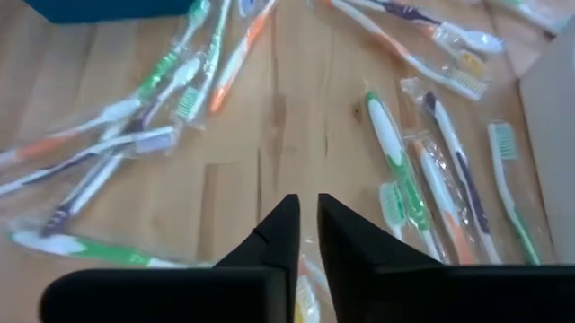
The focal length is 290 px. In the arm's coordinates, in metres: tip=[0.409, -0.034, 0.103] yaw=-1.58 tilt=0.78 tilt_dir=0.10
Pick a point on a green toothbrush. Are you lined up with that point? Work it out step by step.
Green toothbrush: at (388, 135)
Spot straight below the gripper: (315, 247)
Error right in the image: about 0.060 m
Error up in the image: about 0.086 m
Image right, in the arm's axes = (cos(yaw), sin(yaw)) = (cos(-1.58), sin(-1.58)) = (-0.009, -1.000)
Image up, in the arm's axes = (-sin(yaw), cos(yaw)) = (1.000, -0.009)
Move = error right * image right + error up * image up = 0.060 * (-0.009, -1.000) + 0.086 * (1.000, -0.009) = (0.085, -0.061) m
Target = tip + move = (0.409, -0.034) + (0.085, -0.061) = (0.494, -0.095) m
Distance to move = sqrt(0.085^2 + (-0.061)^2) = 0.105 m
Lined up (within 0.02 m)? 0.105 >= 0.02, so no
